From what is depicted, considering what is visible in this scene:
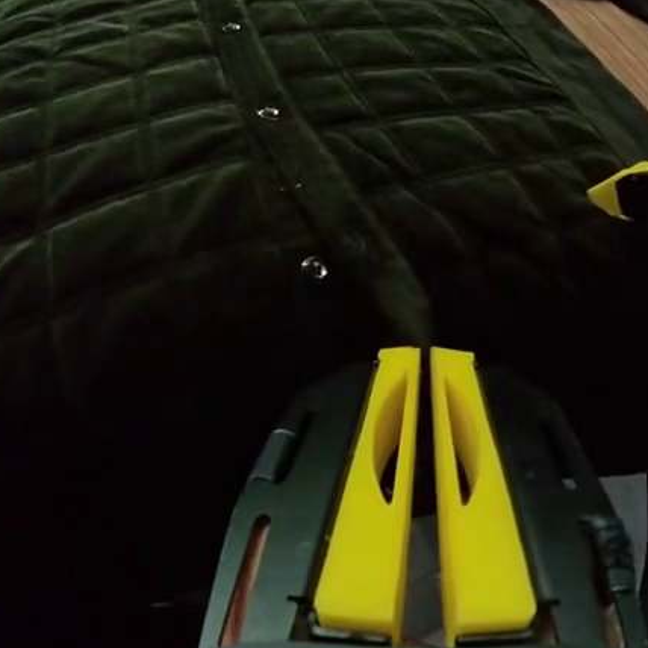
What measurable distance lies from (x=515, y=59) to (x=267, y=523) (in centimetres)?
31.3

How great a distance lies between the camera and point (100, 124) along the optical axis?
0.613 feet

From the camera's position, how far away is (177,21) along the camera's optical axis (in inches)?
8.82

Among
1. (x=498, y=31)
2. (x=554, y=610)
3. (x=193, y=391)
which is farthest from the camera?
(x=498, y=31)

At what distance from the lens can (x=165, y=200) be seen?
17.2cm

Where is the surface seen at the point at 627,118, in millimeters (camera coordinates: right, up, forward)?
(209, 157, 238)

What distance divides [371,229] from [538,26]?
0.902 feet

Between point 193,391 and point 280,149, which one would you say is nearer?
point 193,391

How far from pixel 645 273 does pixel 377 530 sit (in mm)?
222

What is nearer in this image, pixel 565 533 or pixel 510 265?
pixel 565 533

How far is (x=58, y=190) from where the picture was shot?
171 mm

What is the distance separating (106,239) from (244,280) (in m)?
0.061

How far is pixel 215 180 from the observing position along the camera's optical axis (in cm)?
17.7

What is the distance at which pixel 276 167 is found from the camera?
0.181m

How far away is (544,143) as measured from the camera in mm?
211

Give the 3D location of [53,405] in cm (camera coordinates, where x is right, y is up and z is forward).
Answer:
(-10.0, -2.6, 14.1)

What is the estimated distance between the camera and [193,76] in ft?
0.668

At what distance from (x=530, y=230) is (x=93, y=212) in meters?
0.196

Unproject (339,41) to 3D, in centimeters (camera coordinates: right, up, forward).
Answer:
(0.2, 16.8, 22.7)

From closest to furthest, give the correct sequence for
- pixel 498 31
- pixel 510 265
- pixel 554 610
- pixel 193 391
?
pixel 554 610, pixel 193 391, pixel 510 265, pixel 498 31

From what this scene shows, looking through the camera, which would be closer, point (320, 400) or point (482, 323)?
point (320, 400)

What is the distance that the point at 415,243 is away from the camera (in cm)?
17.5

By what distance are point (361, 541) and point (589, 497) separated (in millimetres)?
45
